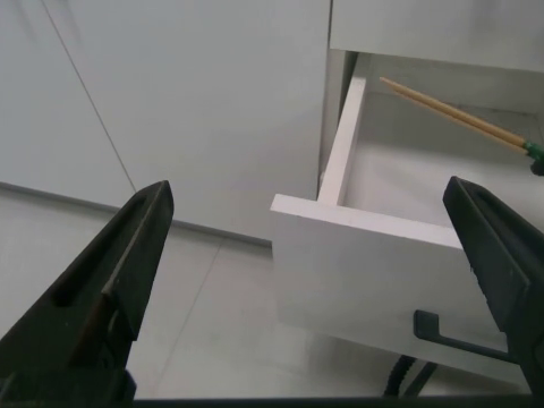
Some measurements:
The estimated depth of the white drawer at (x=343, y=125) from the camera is 41.9 centimetres.
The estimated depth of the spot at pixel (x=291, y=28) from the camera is 43.3 centimetres.
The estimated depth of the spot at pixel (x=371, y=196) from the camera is 52.2 centimetres.
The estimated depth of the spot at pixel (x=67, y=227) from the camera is 92.9 centimetres.
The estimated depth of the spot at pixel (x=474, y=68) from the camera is 60.1 centimetres.
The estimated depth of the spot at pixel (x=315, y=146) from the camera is 55.1 centimetres.
